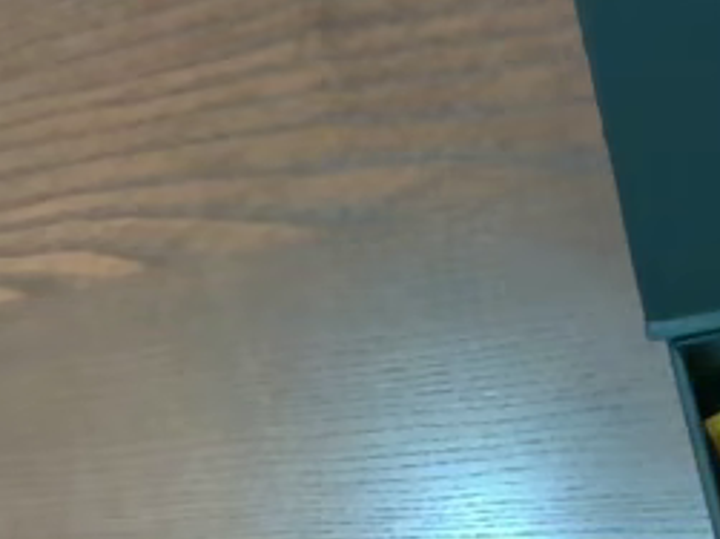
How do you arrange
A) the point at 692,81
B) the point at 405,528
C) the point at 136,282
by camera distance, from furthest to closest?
the point at 136,282 → the point at 405,528 → the point at 692,81

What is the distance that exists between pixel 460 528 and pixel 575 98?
15.7 centimetres

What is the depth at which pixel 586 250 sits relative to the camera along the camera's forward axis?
1.030 feet

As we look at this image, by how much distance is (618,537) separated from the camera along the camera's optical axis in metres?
0.321

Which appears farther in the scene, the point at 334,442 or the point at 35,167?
the point at 35,167

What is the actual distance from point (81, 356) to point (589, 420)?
20.4 cm

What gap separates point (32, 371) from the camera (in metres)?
0.390

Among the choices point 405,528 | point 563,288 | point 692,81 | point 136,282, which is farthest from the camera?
point 136,282

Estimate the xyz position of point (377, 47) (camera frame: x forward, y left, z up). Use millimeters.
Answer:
(328, -6, 77)

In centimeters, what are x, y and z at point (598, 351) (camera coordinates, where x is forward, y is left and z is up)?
(31.6, -8.0, -2.8)

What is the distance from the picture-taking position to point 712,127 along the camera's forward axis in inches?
9.52

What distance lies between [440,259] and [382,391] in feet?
0.175

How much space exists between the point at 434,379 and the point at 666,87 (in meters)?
0.134

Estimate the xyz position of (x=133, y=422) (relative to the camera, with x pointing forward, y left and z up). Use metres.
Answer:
(0.377, 0.093, -0.063)

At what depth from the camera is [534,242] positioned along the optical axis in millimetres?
319

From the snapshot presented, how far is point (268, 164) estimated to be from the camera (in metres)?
0.346

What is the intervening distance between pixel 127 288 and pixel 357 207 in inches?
4.03

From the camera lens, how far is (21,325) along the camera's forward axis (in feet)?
1.277

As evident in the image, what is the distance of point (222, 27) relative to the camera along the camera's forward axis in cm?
34.5

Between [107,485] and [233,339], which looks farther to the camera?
[107,485]

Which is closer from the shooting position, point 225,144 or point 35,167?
point 225,144

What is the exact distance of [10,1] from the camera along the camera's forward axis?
1.222 feet

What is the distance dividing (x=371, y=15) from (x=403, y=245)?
0.264ft
